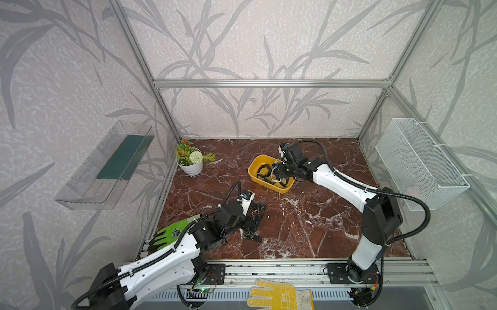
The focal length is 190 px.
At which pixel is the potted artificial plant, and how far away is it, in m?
(190, 159), 0.940 m
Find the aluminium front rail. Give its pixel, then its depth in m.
(205, 273), 0.666 m
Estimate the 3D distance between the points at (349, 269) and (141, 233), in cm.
90.2
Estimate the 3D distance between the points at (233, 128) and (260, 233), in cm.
65.9
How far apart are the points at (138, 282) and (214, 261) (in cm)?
40.4
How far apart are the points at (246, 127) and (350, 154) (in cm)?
66.0
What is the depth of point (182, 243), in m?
0.52
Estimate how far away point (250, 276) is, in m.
0.76
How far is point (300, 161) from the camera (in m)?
0.68
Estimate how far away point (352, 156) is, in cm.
114.2
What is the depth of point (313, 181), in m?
0.63
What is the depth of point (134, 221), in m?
0.86
